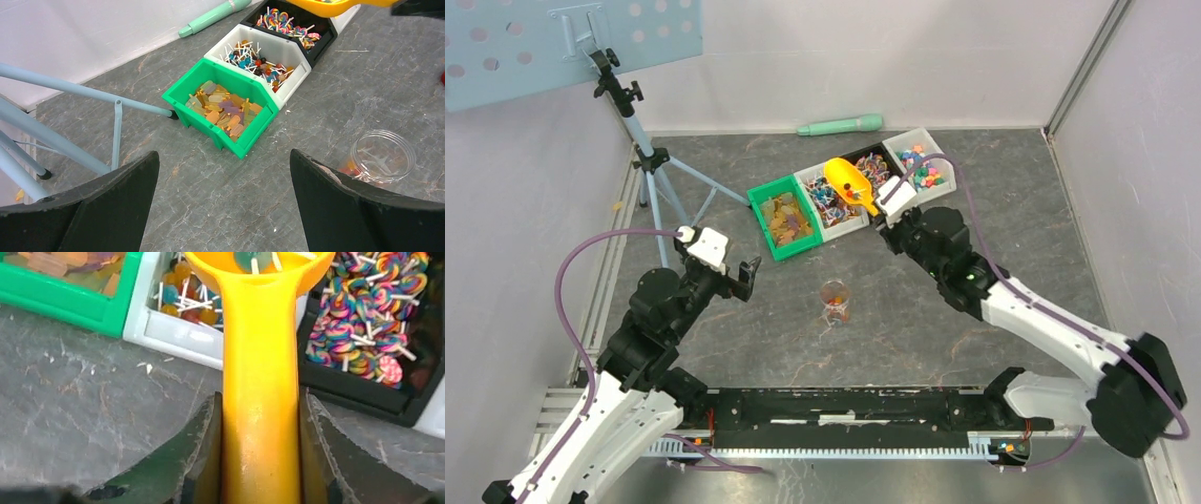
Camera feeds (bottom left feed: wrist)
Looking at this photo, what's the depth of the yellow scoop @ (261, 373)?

13.1 centimeters

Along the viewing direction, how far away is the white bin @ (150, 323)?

34.1 centimeters

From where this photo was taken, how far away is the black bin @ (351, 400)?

36.0 centimeters

